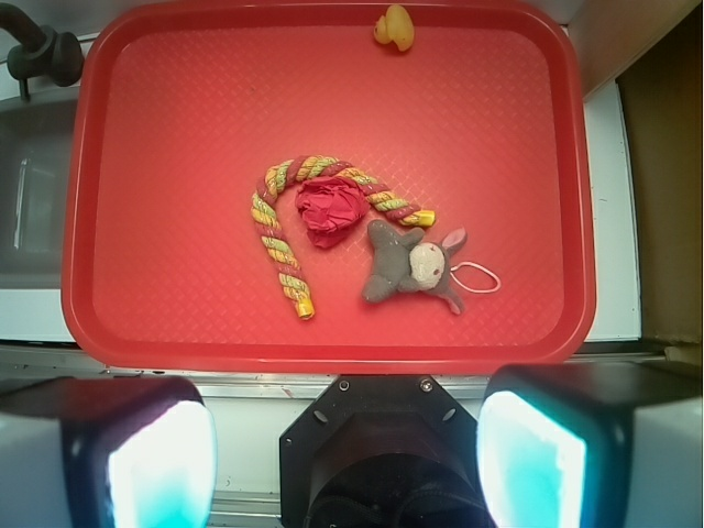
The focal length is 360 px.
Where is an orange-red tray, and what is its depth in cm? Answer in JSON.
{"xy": [166, 132], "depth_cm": 29.8}
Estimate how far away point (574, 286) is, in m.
0.28
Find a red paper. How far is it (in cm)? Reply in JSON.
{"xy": [331, 211], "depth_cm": 25.9}
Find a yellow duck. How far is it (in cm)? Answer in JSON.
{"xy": [395, 28], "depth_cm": 28.6}
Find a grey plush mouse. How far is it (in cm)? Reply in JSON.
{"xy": [408, 264], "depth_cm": 26.3}
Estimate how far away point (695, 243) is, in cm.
24.0
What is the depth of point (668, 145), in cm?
25.7
